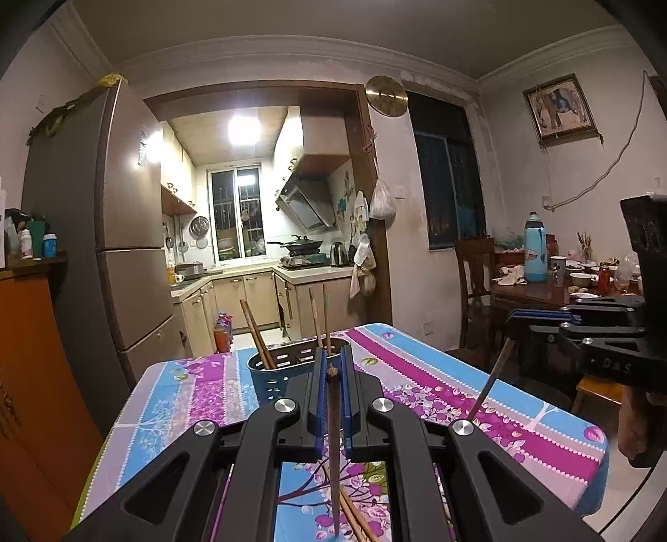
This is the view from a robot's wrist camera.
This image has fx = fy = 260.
I need to know if the surface at <526, 355> is closer than 300cm to the camera.
Answer:
Yes.
I need to know if the surface at <227, 307> is closer than 660cm to the camera.
Answer:
Yes.
I need to know if the surface at <406, 232> is closer than 130cm to the camera.
Answer:
No.
I need to know if the surface at <244, 440> is closer than 4cm to the camera.
Answer:
No.
I need to know if the surface at <410, 365> is closer than 20cm to the camera.
Answer:
No.
I need to know if the surface at <555, 262> is closer than 200cm to the camera.
Answer:
Yes.
How far is the surface at <132, 131> to the surface at <555, 262> (cm)? Number only.
Answer:
193.3
